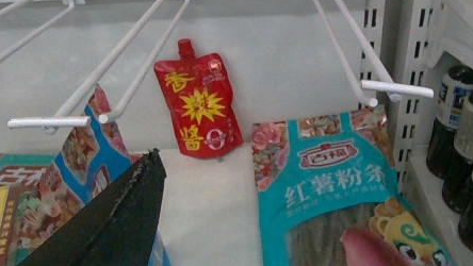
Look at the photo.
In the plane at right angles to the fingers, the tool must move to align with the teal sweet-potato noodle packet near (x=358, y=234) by 5.4 centimeters right and 29.6 centimeters down.
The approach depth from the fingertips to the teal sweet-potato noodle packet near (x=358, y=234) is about 22.2 centimeters.
